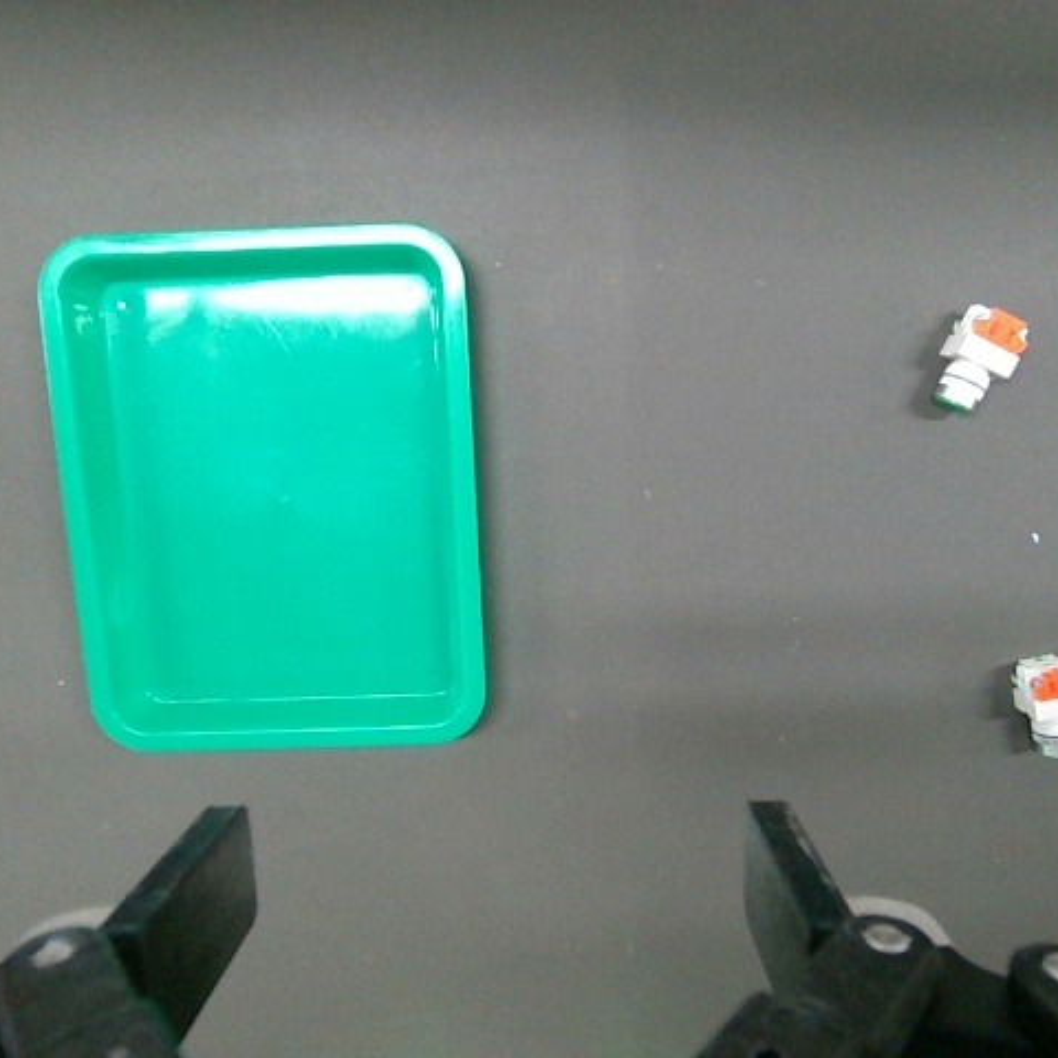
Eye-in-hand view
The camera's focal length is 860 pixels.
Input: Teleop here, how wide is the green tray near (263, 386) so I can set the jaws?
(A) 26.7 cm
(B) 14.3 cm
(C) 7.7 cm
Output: A
